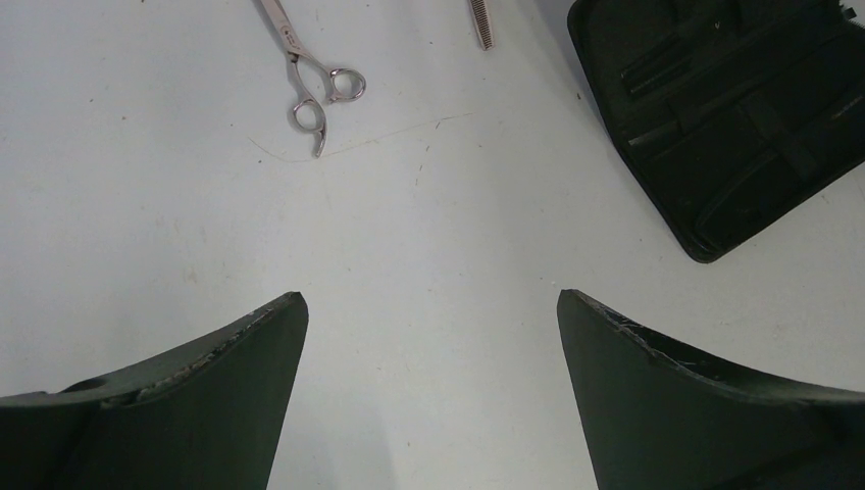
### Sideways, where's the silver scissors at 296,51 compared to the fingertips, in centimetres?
Maybe 10.2 centimetres to the left.

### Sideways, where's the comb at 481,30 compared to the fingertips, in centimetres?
Maybe 3.8 centimetres to the right.

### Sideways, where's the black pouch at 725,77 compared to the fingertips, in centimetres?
Maybe 22.4 centimetres to the right.

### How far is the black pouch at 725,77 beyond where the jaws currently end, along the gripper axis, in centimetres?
23.0 centimetres more.

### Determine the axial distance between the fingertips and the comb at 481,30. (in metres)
Looks like 0.263 metres.

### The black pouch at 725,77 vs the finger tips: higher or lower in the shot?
The black pouch at 725,77 is higher in the shot.

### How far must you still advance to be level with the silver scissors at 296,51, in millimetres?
240 millimetres more.

